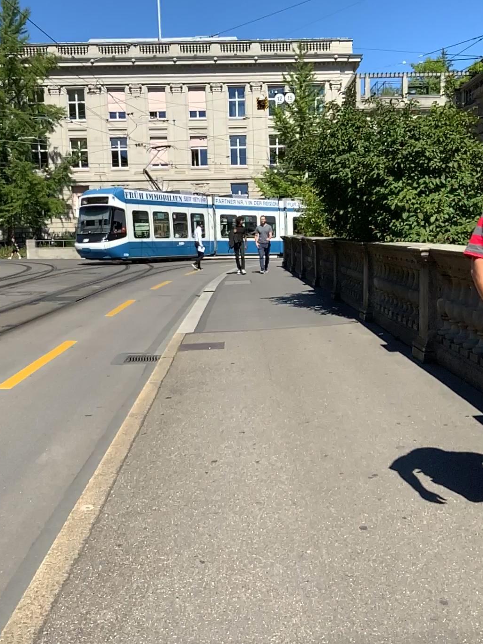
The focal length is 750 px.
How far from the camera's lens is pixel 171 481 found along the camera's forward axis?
3.94 meters

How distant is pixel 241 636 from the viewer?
2.42 metres

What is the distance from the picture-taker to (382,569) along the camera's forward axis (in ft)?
9.31

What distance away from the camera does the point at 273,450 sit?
444cm

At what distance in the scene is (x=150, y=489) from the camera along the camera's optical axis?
385 cm

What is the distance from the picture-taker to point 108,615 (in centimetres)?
260

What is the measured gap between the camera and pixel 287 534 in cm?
322

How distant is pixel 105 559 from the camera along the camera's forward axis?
3074 millimetres

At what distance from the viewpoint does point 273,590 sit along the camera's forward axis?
2719 mm

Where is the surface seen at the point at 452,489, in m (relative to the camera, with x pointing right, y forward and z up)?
(1.06, 3.69, -0.84)

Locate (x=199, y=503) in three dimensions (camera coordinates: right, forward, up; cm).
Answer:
(-20, 364, -89)
